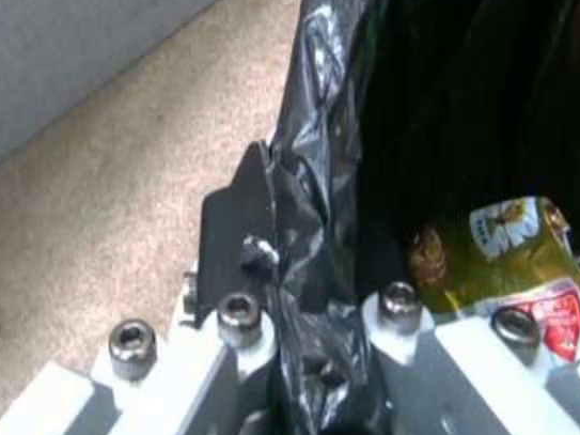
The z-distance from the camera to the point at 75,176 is 19.8 in.
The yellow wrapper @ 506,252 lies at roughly 9.6 in from the camera.
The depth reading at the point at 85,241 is 18.6 in.
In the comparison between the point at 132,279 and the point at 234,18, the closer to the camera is the point at 132,279.
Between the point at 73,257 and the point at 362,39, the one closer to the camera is the point at 362,39.
